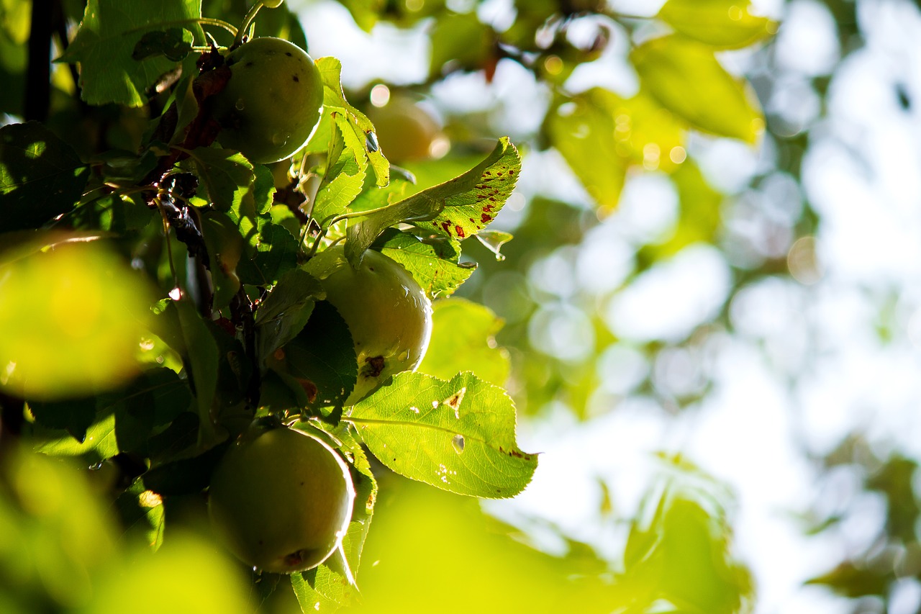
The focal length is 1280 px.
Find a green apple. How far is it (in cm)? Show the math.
Location: (375, 314)
Opposite edges: (341, 245), (404, 370)
Span in the image = sqrt((404 - 341)**2 + (370 - 245)**2) = 140 px
True span ~ 5.5 cm
Depth = focal length * true span / span in the image = 1280 * 5.5 / 140 = 50.3 cm
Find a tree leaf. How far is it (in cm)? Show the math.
Location: (446, 434)
Opposite edges: (359, 403), (536, 466)
Span in the image = sqrt((536 - 359)**2 + (466 - 403)**2) = 188 px
True span ~ 7.7 cm
Depth = focal length * true span / span in the image = 1280 * 7.7 / 188 = 52.4 cm
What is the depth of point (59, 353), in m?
0.456
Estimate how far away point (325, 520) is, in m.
0.469
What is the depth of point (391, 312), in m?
0.498
